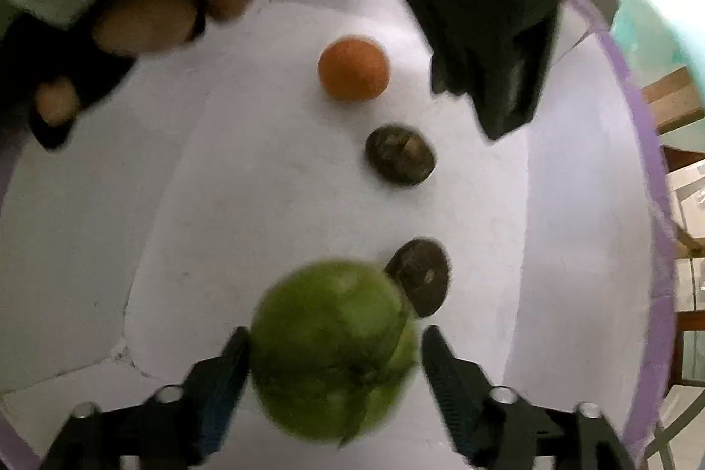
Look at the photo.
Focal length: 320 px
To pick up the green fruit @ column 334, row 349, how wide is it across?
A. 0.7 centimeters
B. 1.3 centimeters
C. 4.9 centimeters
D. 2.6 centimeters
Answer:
C. 4.9 centimeters
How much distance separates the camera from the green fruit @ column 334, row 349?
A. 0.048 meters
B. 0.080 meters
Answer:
B. 0.080 meters
